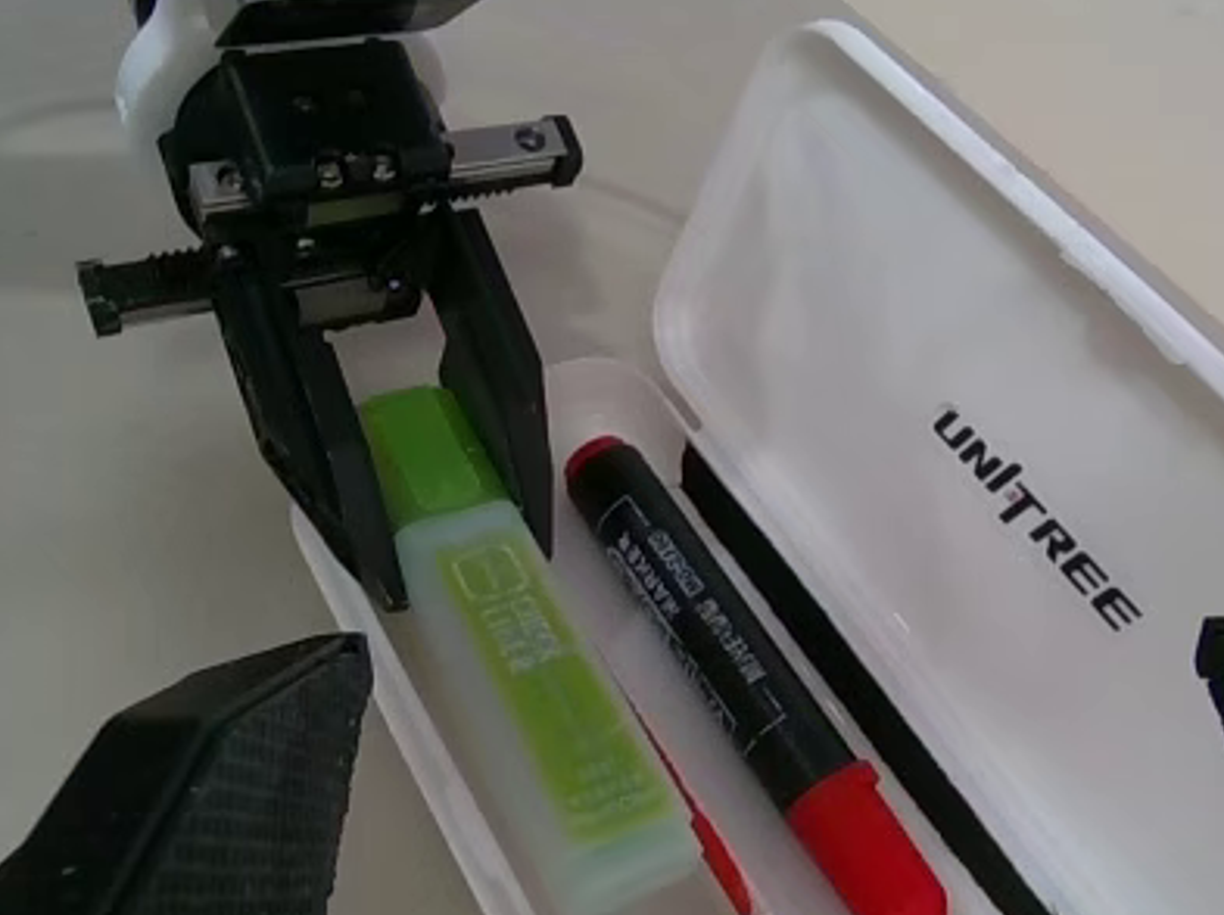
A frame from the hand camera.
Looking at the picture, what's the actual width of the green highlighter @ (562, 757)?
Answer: 0.028 meters.
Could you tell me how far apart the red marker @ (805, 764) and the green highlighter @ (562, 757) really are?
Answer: 0.046 meters.
